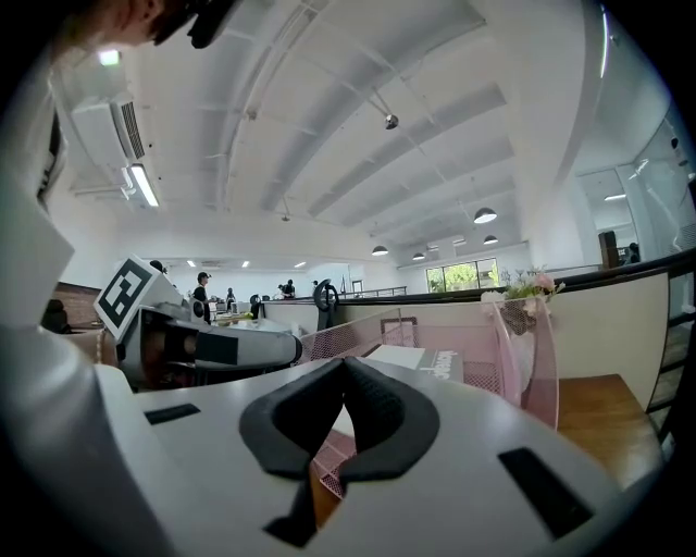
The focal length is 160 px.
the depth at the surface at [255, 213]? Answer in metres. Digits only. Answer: 4.14
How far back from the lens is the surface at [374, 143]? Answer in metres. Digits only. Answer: 2.66
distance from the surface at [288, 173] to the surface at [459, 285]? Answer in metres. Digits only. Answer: 6.30
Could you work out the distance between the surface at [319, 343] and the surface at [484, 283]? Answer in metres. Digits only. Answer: 6.60
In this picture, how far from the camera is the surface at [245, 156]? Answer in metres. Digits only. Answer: 2.36
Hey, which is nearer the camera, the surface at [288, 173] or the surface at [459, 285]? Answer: surface at [288, 173]
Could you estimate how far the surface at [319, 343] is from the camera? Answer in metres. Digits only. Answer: 0.23
